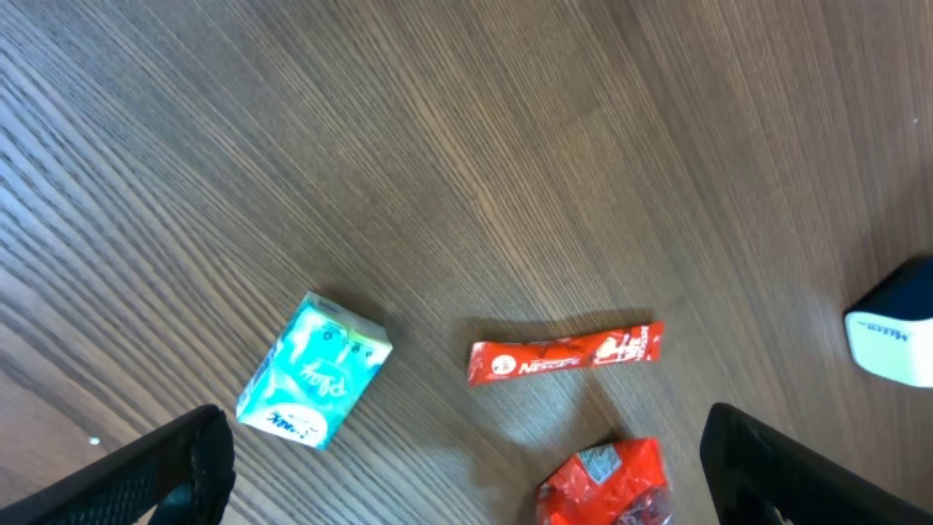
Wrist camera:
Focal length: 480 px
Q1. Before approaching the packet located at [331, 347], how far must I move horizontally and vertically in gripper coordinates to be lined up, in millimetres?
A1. 70mm left, 74mm down

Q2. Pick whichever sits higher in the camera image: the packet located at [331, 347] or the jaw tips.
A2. the packet located at [331, 347]

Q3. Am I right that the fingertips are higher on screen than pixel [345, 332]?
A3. no

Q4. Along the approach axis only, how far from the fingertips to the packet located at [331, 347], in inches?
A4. 5.1in

